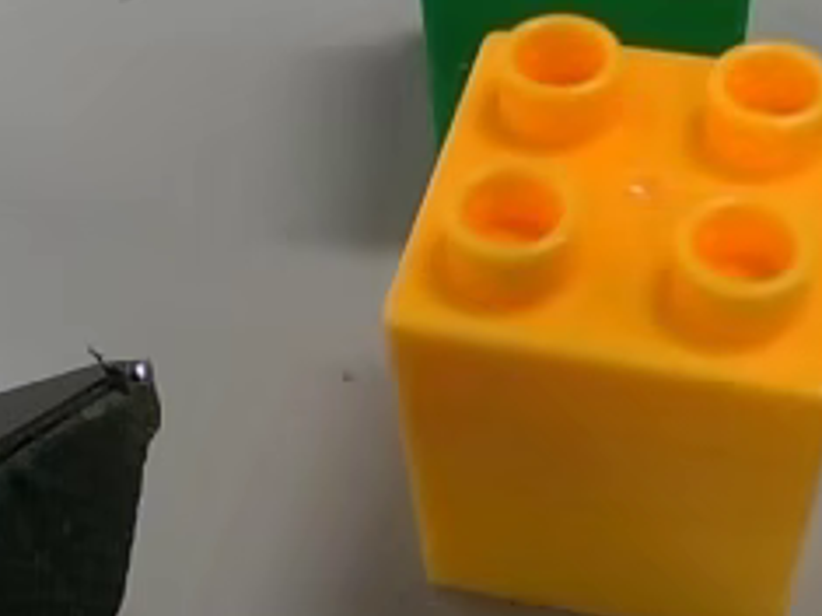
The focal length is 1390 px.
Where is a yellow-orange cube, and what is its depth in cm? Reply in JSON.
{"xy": [631, 264], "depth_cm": 9.6}
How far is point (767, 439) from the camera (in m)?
0.093
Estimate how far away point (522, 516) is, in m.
0.104
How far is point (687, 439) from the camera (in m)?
0.095
